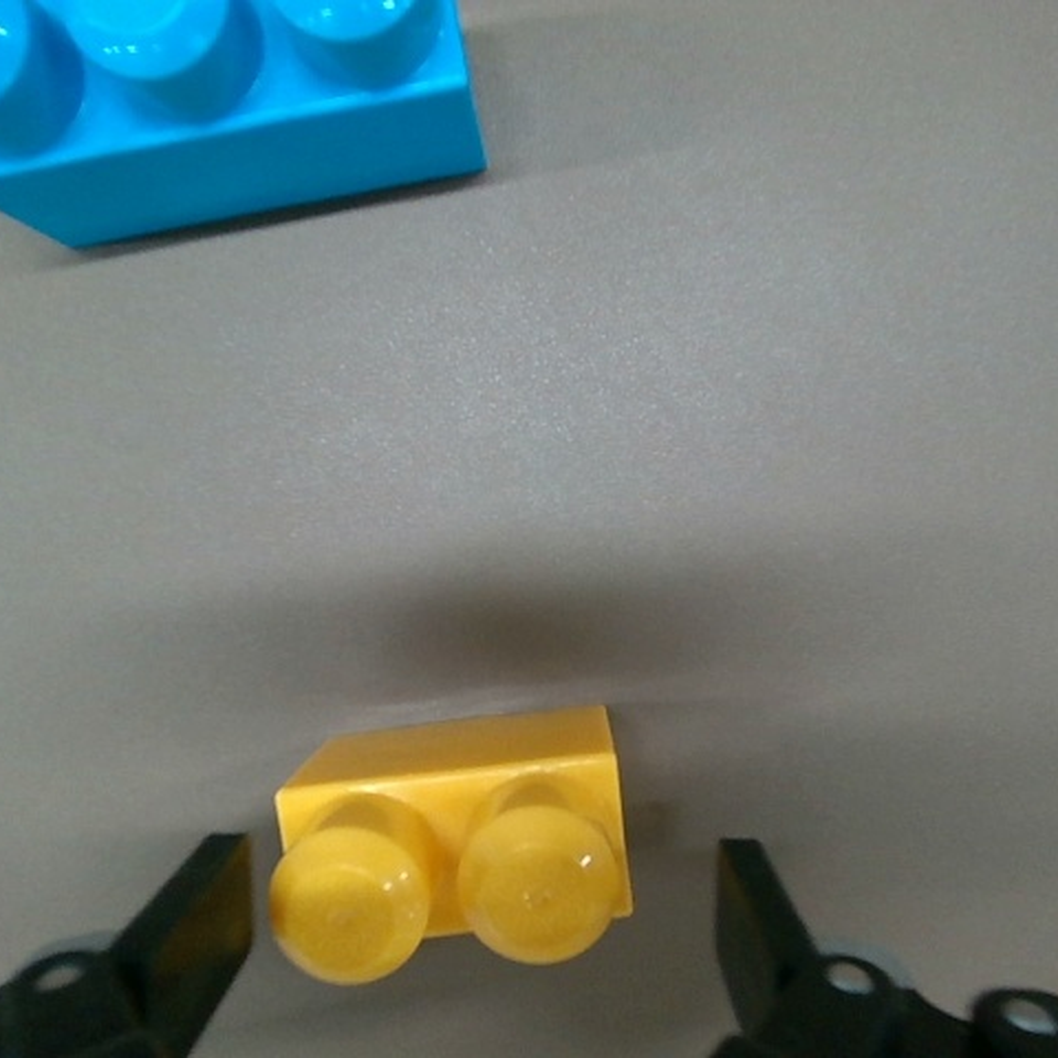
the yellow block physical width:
60 millimetres
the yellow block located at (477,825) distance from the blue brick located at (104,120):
138 millimetres
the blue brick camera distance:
145 millimetres
